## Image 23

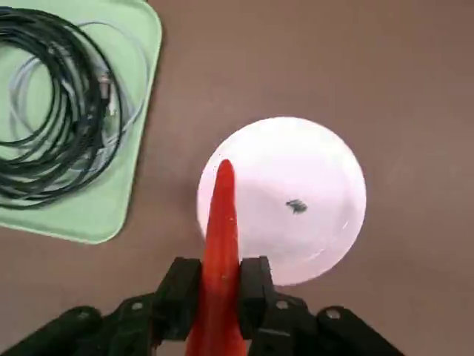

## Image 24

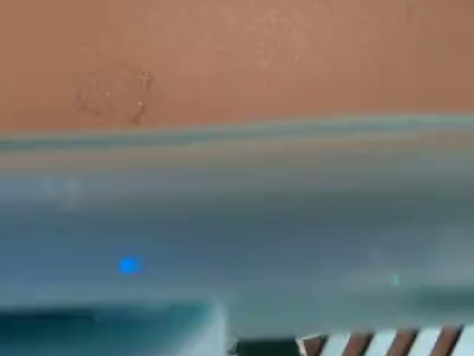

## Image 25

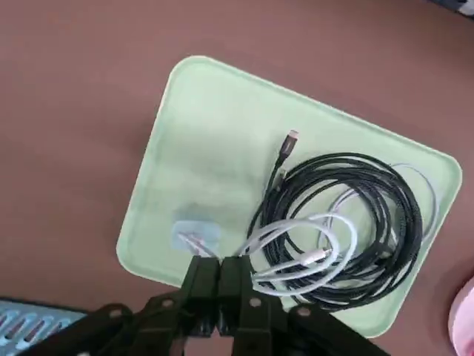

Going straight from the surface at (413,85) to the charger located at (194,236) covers 0.32 m.
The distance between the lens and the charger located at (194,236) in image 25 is 0.35 m.
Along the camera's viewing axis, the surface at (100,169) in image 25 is 0.33 m out.
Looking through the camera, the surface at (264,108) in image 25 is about 0.34 m away.
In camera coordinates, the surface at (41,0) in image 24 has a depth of 0.19 m.
